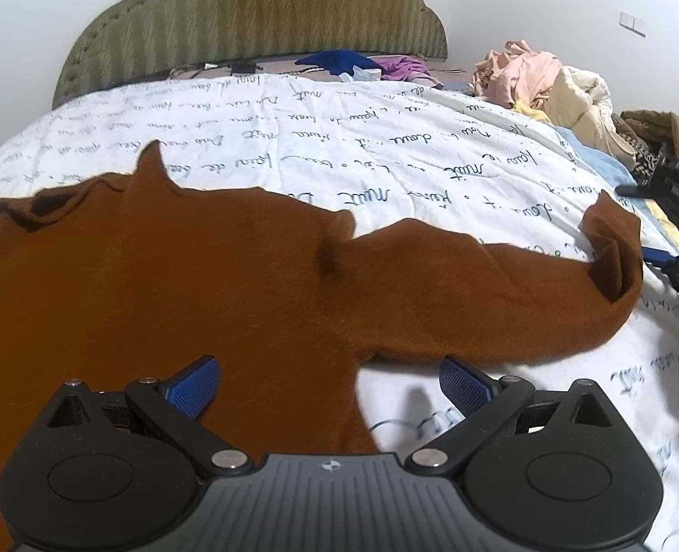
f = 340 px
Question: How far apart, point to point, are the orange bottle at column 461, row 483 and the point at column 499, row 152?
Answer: Not found

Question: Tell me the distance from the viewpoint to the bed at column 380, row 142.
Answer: 362 mm

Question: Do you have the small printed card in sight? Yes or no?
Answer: No

